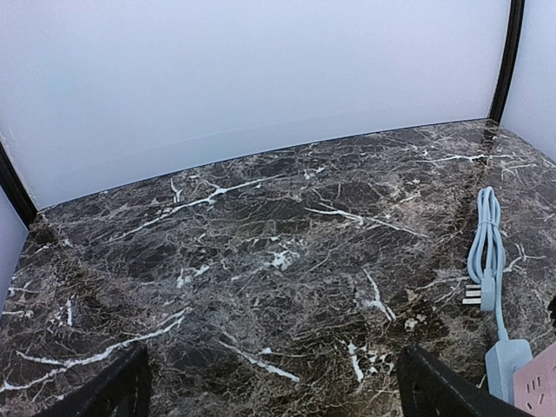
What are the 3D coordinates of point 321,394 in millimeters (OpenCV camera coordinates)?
(43, 158, 219)

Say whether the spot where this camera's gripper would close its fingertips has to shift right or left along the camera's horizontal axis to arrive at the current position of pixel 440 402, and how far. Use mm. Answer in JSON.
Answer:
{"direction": "right", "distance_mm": 46}

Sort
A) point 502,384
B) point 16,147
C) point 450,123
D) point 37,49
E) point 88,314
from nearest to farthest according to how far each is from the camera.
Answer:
point 502,384
point 88,314
point 37,49
point 16,147
point 450,123

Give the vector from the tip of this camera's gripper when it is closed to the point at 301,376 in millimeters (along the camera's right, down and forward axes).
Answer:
(24, 93, 141)

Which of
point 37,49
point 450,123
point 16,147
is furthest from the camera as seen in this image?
point 450,123

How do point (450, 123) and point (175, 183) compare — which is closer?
point (175, 183)

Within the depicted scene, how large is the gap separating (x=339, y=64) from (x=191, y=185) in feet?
1.11

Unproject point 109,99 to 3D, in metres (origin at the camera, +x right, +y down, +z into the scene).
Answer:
(-0.261, -0.178, 0.412)

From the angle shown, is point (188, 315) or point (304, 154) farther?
point (304, 154)

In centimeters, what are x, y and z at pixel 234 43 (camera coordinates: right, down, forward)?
(-5.6, -26.3, 42.2)

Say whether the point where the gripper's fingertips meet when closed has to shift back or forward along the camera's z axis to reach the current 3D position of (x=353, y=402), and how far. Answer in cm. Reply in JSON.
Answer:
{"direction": "forward", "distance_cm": 11.8}

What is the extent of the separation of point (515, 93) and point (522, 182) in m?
0.39

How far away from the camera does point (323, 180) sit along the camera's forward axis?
45.3 cm

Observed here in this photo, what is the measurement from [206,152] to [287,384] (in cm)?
41.1

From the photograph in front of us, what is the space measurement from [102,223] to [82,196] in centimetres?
14.7

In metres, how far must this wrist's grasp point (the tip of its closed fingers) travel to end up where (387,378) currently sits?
0.19

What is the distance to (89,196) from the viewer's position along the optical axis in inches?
18.31

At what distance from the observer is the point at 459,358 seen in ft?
0.73

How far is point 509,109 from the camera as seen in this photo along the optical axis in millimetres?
636

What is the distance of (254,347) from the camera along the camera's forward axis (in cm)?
25.8

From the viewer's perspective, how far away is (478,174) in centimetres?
44.7

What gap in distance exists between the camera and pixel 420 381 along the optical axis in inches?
2.98

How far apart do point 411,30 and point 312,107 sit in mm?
270

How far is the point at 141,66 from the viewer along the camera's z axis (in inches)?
15.72

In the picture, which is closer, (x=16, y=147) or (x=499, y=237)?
(x=499, y=237)

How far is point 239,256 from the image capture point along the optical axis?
1.138ft

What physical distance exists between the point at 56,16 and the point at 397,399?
2.082 feet
